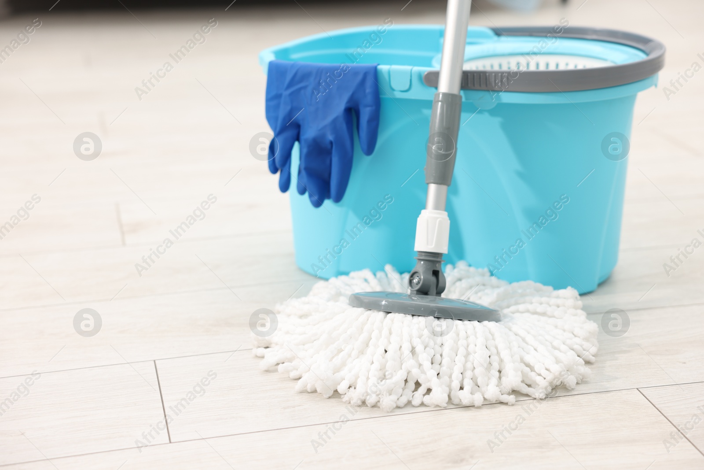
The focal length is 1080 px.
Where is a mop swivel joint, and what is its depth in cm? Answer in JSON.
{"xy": [427, 275], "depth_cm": 116.9}
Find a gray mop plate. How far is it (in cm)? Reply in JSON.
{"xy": [424, 306], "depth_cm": 113.8}
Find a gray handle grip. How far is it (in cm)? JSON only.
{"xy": [443, 138], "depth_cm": 116.4}
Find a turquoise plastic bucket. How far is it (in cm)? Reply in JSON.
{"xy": [499, 165], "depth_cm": 124.6}
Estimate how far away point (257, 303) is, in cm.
131.6
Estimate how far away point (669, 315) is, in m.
1.267
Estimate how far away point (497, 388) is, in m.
1.094
